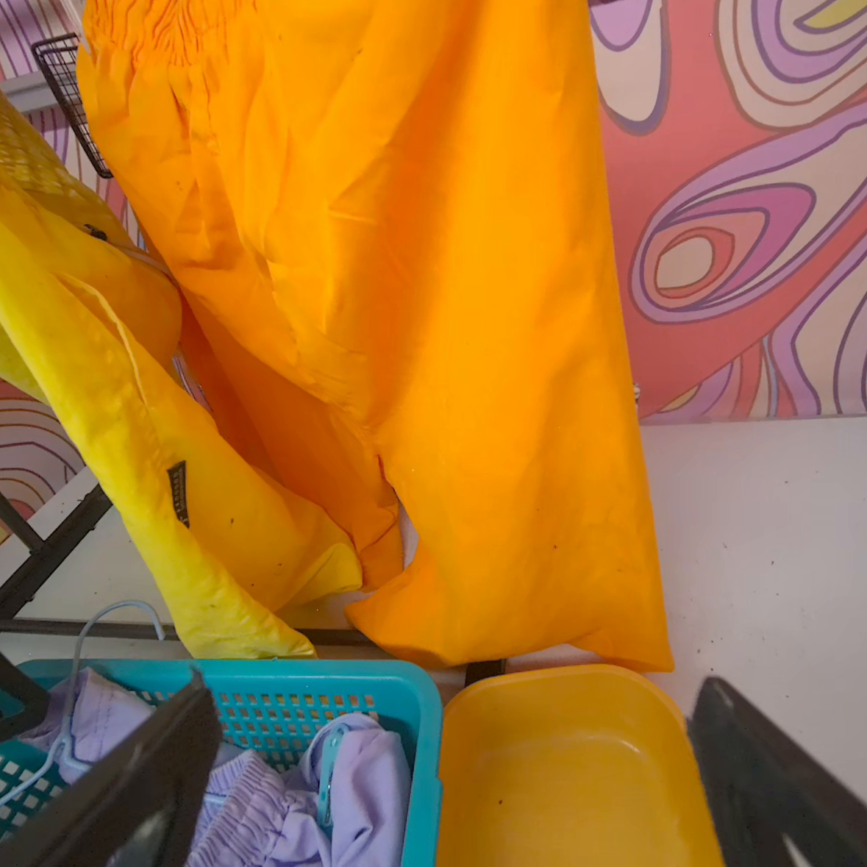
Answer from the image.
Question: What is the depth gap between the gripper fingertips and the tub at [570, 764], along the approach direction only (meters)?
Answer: About 0.152 m, forward only.

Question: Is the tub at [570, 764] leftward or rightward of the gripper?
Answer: Right, judging by the image.

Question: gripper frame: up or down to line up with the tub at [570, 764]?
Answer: Shift down.

